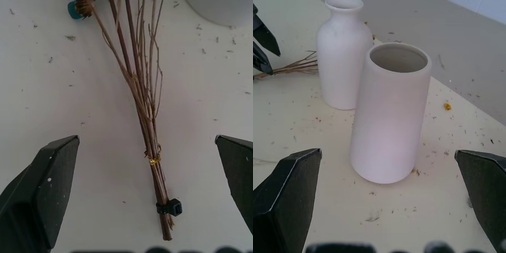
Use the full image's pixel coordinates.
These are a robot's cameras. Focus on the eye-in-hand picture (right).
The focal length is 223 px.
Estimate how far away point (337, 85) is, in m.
0.315
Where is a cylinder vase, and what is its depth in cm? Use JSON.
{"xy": [388, 112], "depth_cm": 19.9}
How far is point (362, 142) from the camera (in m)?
0.240
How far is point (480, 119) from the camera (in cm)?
35.6
